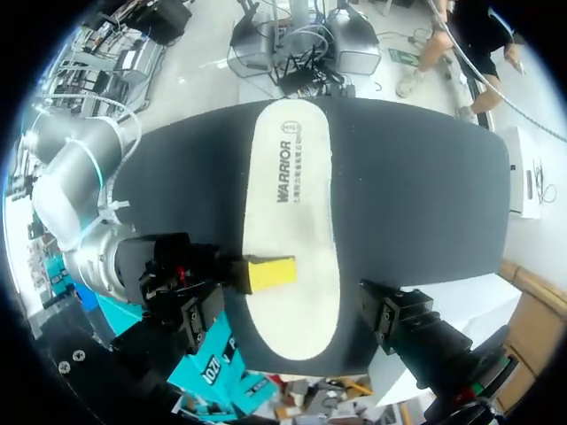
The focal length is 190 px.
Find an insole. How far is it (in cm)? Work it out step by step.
Pixel: (288, 221)
Edge pixels: (243, 233), (332, 227)
Apparent size = √((332 - 243)² + (233 - 227)²) = 89 px
True size ≈ 7.1 cm
Depth = focal length · true size / apparent size = 190 · 7.1 / 89 = 15.2 cm
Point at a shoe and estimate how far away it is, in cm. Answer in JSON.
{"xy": [410, 81], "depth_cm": 75.8}
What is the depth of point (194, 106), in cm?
102.0
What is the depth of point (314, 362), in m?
0.39
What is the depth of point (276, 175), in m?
0.15
